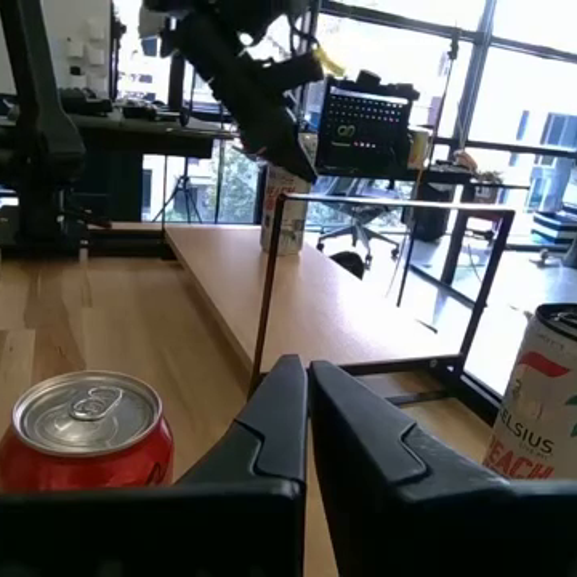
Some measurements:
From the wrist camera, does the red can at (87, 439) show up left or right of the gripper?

Left.

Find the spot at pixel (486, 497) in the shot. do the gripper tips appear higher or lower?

Higher.

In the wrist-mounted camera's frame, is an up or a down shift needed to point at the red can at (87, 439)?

Down.

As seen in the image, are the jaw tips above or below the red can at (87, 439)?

Above.

